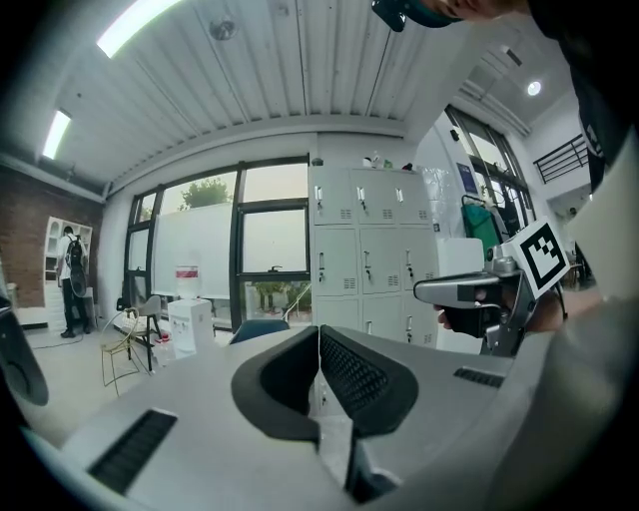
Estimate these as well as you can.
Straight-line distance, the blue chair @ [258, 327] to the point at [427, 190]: 5.3 feet.
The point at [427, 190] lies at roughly 3.4 feet from the camera.
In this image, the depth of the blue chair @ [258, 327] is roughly 2.8 feet.
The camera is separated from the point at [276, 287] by 5.8 feet.
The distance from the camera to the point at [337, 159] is 5.2 feet.
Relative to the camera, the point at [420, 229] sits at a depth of 3.3 feet.
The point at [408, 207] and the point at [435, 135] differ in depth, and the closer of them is the point at [408, 207].
